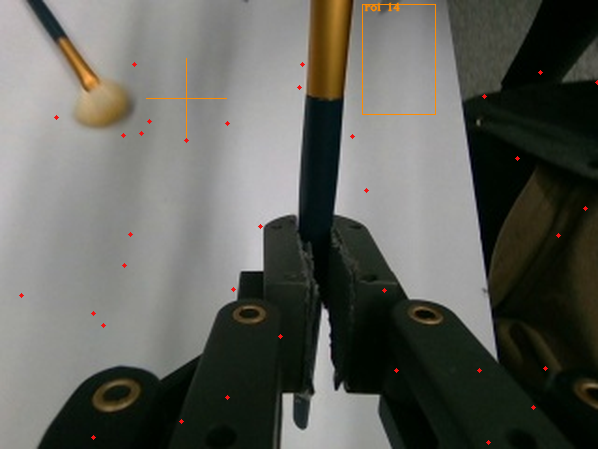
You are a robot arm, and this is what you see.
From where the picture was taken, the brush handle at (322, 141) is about 9 centimetres away.
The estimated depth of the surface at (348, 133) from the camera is 21 centimetres.
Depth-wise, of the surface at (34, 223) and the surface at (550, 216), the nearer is the surface at (34, 223).
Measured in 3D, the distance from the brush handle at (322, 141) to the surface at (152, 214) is 12 centimetres.
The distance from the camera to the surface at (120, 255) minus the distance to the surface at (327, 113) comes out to 9 centimetres.
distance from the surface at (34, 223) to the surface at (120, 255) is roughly 4 centimetres
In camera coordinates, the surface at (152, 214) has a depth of 19 centimetres.
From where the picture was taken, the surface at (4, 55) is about 21 centimetres away.
